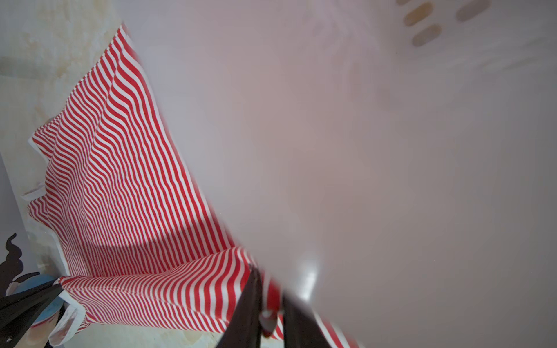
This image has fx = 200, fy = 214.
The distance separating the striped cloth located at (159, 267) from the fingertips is 0.19 metres.
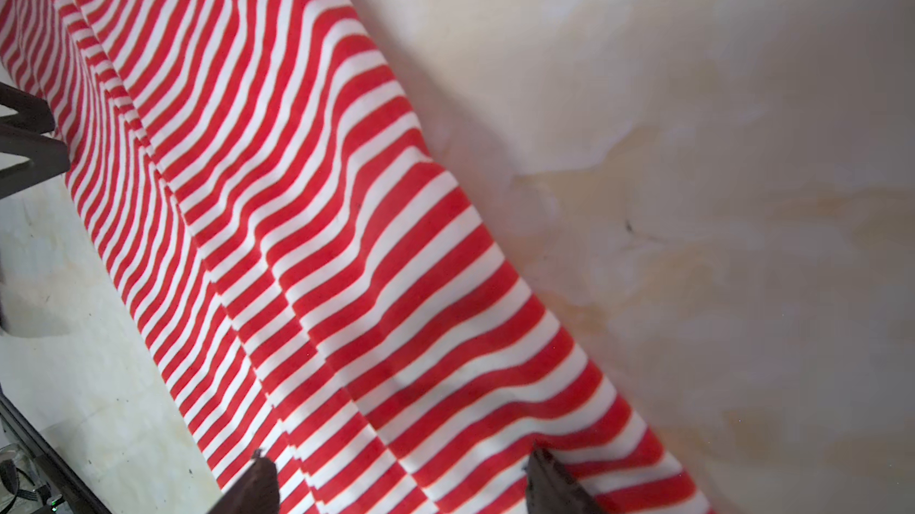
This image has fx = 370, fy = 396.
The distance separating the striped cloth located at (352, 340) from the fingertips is 0.04 metres.
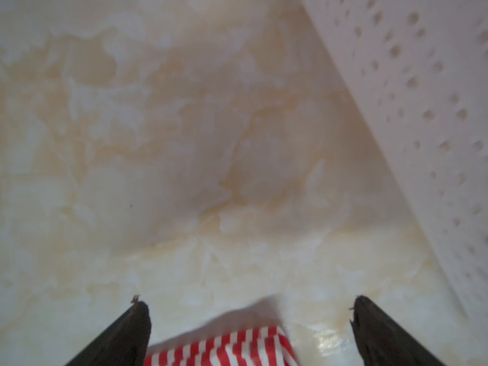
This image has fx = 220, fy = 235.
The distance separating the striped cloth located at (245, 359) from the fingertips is 0.05 metres.
